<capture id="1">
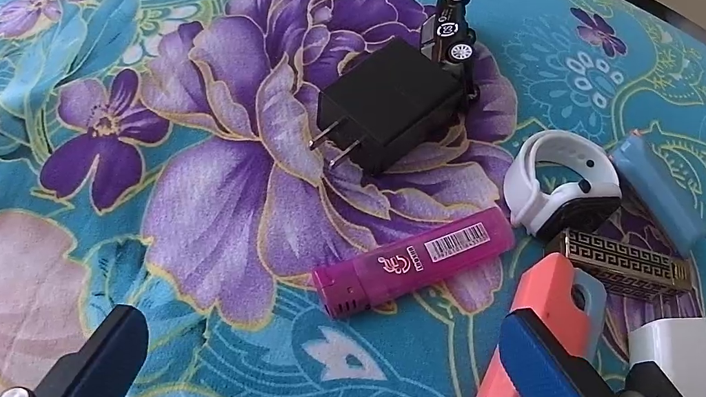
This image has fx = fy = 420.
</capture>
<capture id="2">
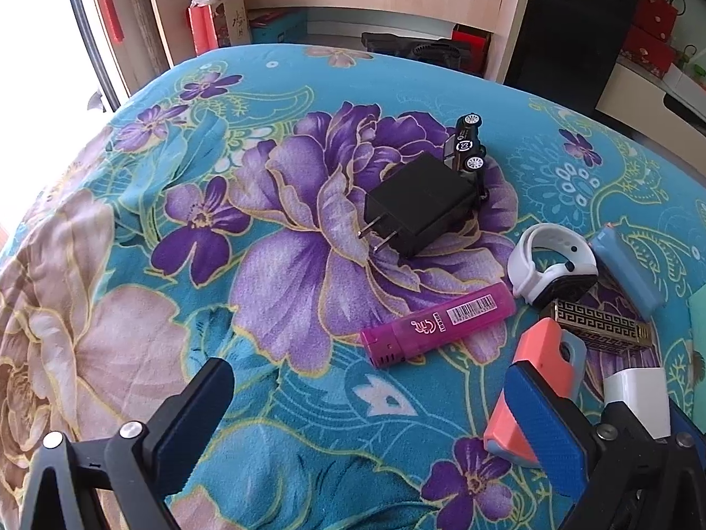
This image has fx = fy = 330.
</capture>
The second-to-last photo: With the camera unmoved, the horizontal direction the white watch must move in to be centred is left.
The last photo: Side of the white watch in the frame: right.
